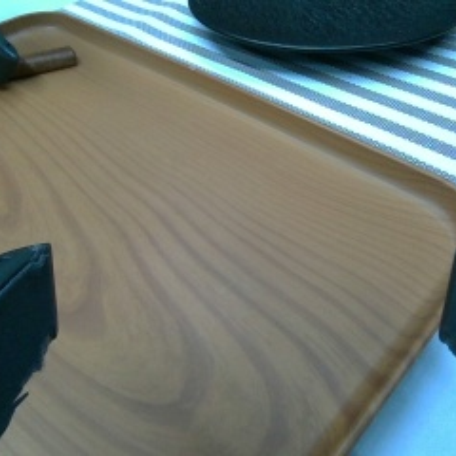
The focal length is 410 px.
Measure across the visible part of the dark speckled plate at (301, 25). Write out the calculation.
Actual size ≈ 16.1 cm
Edge pixels: (208, 26), (453, 26)
Size in the image = 453 − 208 = 245 px
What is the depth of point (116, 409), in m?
0.13
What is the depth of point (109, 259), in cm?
17.5
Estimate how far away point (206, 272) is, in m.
0.17
